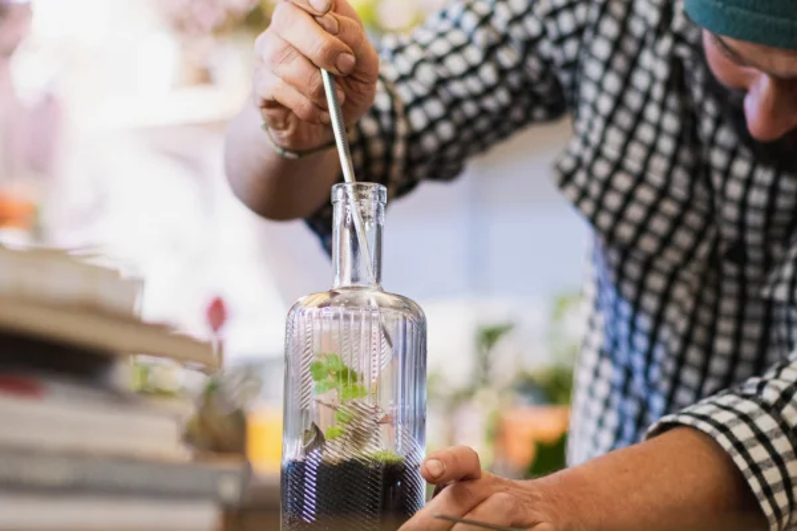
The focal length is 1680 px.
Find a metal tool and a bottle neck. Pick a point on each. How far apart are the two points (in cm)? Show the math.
Metal tool: pixel (348, 175), depth ≈ 115.4 cm
Bottle neck: pixel (351, 243), depth ≈ 113.2 cm
Offset across the image ≈ 4.7 cm
Depth offset = 115.4 - 113.2 = 2.2 cm
Straight-line distance = √(offset across the image² + depth offset²) = √(4.7² + 2.2²) = 5.2 cm
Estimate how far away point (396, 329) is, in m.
1.12
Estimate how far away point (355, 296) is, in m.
1.11
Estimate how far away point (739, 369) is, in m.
1.53
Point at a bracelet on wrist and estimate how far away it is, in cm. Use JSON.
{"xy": [292, 153], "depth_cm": 130.1}
